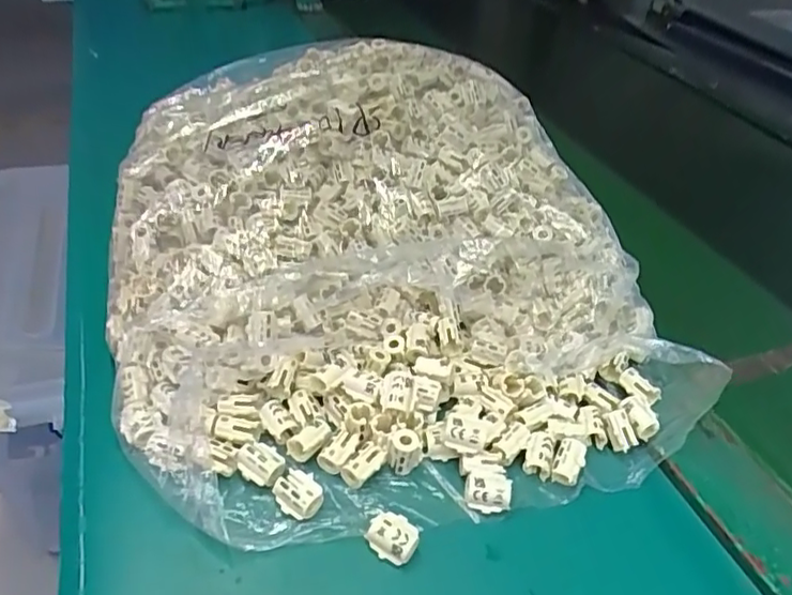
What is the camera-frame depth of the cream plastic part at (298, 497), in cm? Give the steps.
Edge pixels: (298, 469), (298, 520)
Real size across the line of sight: about 2.5 cm
Size in the image = 520 - 469 = 51 px
Focal length: about 620 px
Depth = focal length * real size / size in the image = 620 * 2.5 / 51 = 30.4 cm
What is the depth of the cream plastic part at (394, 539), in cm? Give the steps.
Edge pixels: (369, 526), (416, 548)
Real size across the line of sight: about 2.5 cm
Size in the image = sqrt((416 - 369)^2 + (548 - 526)^2) = 52 px
Depth = focal length * real size / size in the image = 620 * 2.5 / 52 = 29.8 cm
